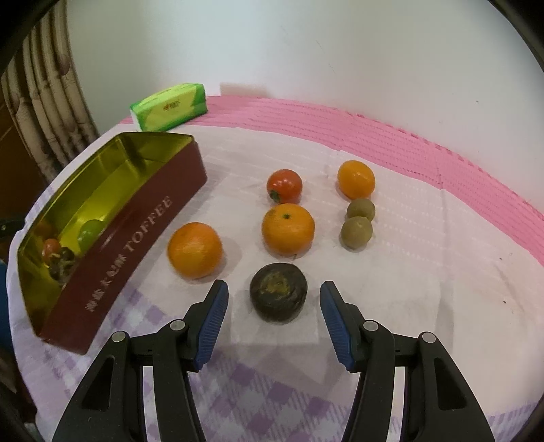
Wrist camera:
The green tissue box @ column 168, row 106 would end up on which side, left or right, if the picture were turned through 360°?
left
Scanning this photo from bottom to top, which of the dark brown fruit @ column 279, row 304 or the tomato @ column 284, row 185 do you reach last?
the tomato
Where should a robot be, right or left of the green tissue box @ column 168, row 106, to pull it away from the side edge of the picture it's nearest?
right
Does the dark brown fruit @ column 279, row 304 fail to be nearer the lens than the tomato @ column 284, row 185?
no
